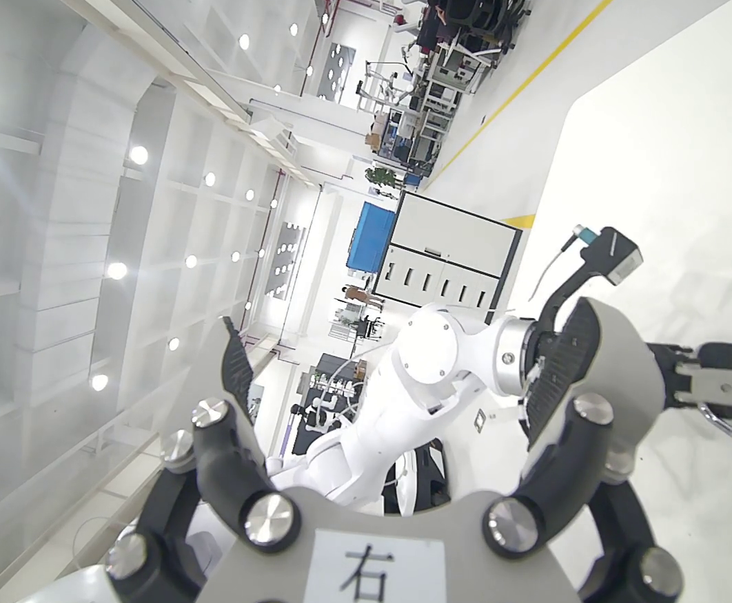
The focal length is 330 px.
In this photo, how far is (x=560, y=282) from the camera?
507 millimetres

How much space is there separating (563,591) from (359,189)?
6.38 meters

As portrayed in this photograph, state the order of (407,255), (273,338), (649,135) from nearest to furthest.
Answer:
1. (649,135)
2. (407,255)
3. (273,338)

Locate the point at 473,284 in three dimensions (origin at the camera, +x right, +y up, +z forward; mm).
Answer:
(618, 109, 1864)

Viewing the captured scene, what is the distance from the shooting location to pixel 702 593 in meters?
0.21

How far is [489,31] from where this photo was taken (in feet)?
10.88

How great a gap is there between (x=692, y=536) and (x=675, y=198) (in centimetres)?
32.6

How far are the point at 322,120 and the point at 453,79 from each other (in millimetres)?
1864

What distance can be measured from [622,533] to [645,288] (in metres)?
0.39

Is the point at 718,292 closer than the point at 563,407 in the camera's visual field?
No

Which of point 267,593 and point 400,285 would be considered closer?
point 267,593

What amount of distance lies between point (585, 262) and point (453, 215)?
1.68 metres

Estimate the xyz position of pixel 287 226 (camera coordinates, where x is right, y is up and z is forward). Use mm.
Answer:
(-1494, 1495, 6332)

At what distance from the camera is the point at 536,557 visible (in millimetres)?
52

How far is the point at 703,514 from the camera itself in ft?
0.76

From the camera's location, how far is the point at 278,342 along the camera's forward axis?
6569mm

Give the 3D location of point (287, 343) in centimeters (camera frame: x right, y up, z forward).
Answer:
(-152.9, -78.0, 659.7)

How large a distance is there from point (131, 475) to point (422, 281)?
187.37 inches

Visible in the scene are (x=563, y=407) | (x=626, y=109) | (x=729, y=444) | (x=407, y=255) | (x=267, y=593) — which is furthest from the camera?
(x=407, y=255)

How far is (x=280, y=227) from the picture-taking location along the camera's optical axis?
633.9 centimetres

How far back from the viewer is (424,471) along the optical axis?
6.785ft

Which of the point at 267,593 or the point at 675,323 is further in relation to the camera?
the point at 675,323

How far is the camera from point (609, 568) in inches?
2.46
